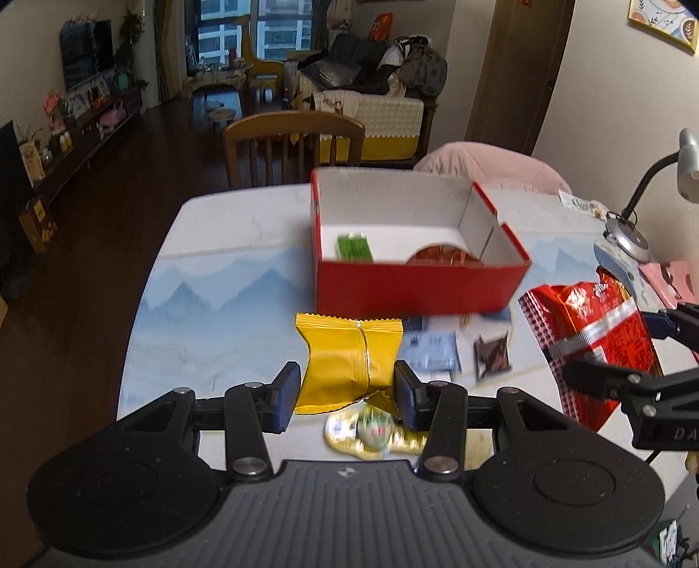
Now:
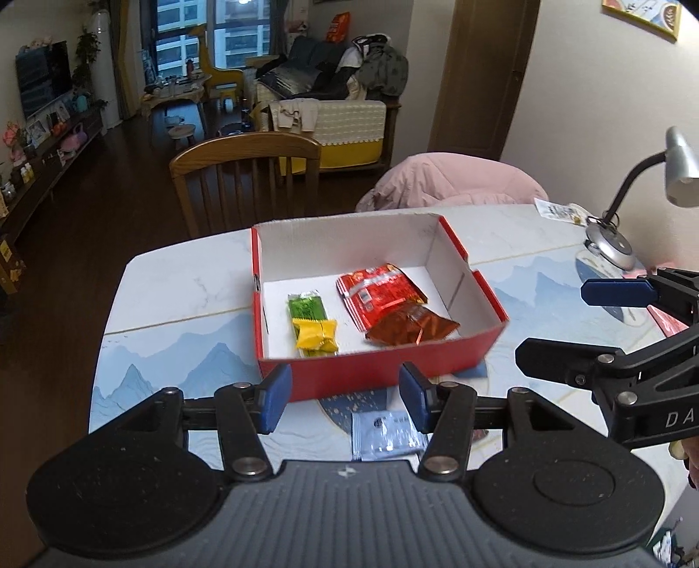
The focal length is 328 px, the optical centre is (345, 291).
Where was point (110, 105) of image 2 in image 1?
[150, 86]
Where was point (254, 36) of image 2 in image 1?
[294, 32]
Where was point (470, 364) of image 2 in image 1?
[496, 307]
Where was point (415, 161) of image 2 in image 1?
[451, 147]
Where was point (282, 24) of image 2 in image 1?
[325, 20]
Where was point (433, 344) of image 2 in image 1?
[466, 267]
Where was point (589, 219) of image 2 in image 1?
[608, 214]
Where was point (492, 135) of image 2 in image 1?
[523, 142]
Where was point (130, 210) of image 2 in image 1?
[168, 184]
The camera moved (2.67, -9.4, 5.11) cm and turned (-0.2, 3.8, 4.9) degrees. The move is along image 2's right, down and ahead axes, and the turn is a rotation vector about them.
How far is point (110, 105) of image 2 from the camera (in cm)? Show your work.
In image 1: (150, 86)
Lens distortion: too large to triangulate
Estimated depth ≈ 291.2 cm
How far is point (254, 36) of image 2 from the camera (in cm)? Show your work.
In image 1: (294, 32)
Lens distortion: too large to triangulate
Estimated depth ≈ 339.9 cm
